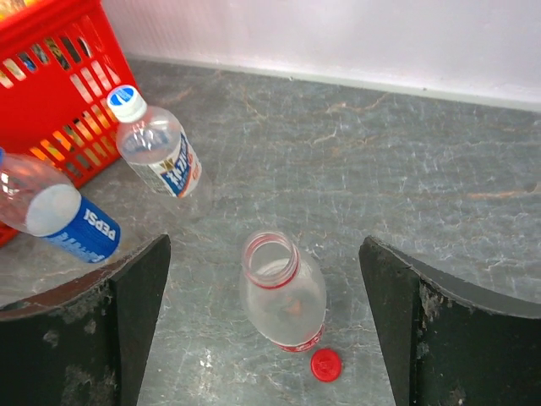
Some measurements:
- Which word, left or right, makes 'the blue-labelled bottle at (42, 205) is not to the ___ of the gripper' false from the camera's view?
a. right
b. left
- b
- When the blue-labelled bottle at (42, 205) is pulled away from the red cap at (325, 364), which side of the blue-labelled bottle at (42, 205) goes first, right or left?
a. left
b. right
- a
- When a scanner sweeps this picture from top to bottom, does it reach the red cap at (325, 364) later than the blue-labelled bottle at (42, 205)?
a. yes
b. no
- a
